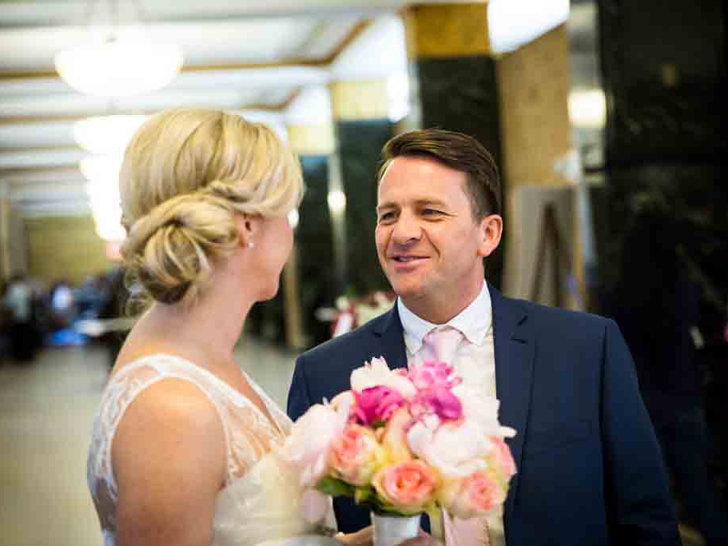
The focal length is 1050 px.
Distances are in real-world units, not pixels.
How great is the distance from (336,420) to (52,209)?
39147 mm

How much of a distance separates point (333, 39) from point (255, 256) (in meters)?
11.2

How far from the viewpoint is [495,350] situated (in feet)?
7.96

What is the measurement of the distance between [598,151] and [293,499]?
420cm

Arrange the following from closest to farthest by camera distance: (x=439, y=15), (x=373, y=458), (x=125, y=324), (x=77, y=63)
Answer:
(x=373, y=458) → (x=77, y=63) → (x=439, y=15) → (x=125, y=324)

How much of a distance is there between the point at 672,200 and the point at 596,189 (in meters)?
0.42

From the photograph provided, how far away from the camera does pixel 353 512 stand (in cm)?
240

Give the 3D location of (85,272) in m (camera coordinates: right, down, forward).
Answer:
(-11.14, -0.03, 42.17)

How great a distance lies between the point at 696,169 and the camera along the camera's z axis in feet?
19.0

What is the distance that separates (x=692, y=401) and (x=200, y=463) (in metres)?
4.49

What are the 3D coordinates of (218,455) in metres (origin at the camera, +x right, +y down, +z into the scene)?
(-0.25, 0.31, 1.80)

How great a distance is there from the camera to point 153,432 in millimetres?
1728

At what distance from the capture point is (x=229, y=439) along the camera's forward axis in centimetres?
187

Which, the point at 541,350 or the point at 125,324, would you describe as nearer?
the point at 541,350

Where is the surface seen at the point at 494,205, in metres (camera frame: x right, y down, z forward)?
(0.33, -0.17, 2.63)

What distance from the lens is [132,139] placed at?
192 centimetres

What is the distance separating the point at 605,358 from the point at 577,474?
28cm

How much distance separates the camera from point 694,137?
5817 millimetres

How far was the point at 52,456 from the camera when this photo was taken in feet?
32.1

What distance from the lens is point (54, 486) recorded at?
27.5ft

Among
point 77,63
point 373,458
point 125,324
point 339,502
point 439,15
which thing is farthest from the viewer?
point 125,324

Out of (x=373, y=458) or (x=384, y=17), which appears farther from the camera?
(x=384, y=17)

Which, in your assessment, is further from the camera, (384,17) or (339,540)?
(384,17)
